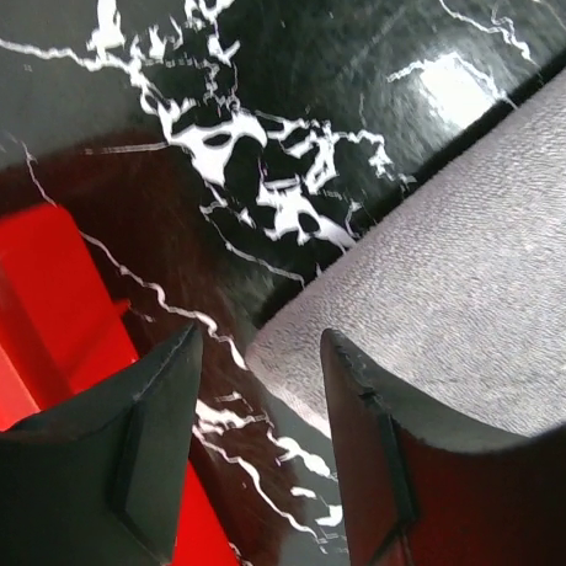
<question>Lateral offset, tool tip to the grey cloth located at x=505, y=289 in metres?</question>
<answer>right 0.082</answer>
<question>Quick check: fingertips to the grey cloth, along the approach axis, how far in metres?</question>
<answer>0.020</answer>
